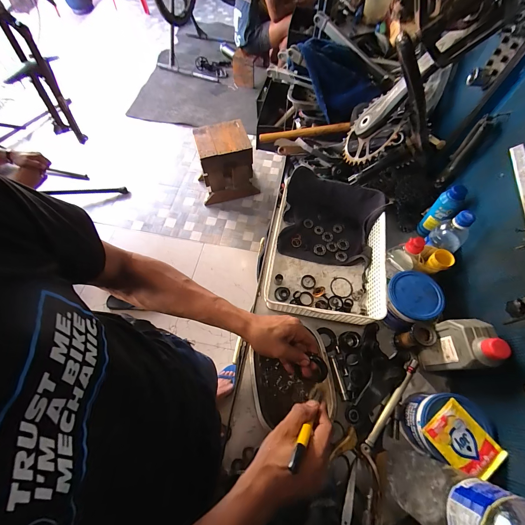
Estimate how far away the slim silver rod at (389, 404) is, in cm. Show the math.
Edge pixels: (417, 360), (363, 453)
Physical size ≈ 20.4 cm
Size in pixels = √((417 - 363)² + (453 - 360)²) = 108 px
Focal length ≈ 260 px
Distance from the camera = focal length · physical size / size in pixels = 260 · 20.4 / 108 = 49.1 cm
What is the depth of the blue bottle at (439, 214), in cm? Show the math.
Edge pixels: (464, 186), (418, 233)
Physical size ≈ 15.5 cm
Size in pixels = √((464 - 418)² + (233 - 186)²) = 66 px
Distance from the camera = focal length · physical size / size in pixels = 260 · 15.5 / 66 = 61.1 cm
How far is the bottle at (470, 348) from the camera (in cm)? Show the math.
Edge pixels: (418, 353), (511, 349)
Physical size ≈ 16.6 cm
Size in pixels = √((511 - 418)² + (353 - 349)²) = 93 px
Distance from the camera = focal length · physical size / size in pixels = 260 · 16.6 / 93 = 46.4 cm
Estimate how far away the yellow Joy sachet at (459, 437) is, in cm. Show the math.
Edge pixels: (435, 413), (493, 474)
Physical size ≈ 13.1 cm
Size in pixels = √((493 - 435)² + (474 - 413)²) = 84 px
Distance from the camera = focal length · physical size / size in pixels = 260 · 13.1 / 84 = 40.5 cm
